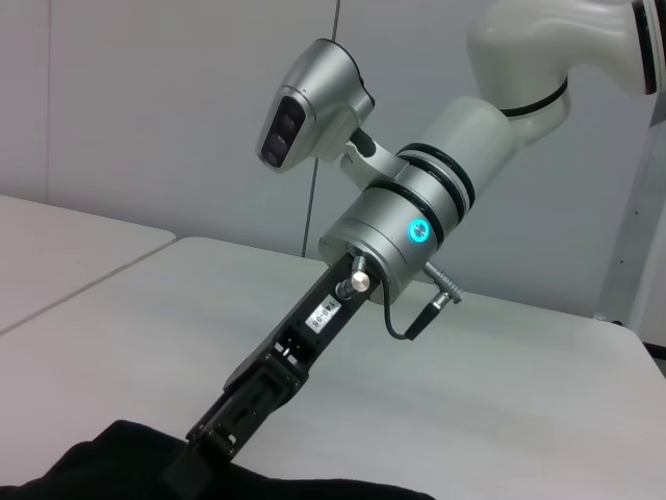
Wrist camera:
Checking: how far is the point at x=410, y=77 from my camera right now? A rough figure will do.
78 cm
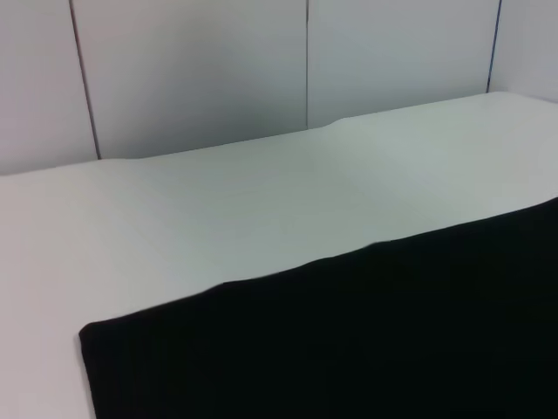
Checking: how far is the point at x=197, y=353 from my camera right now? A rough figure will do.
39 cm
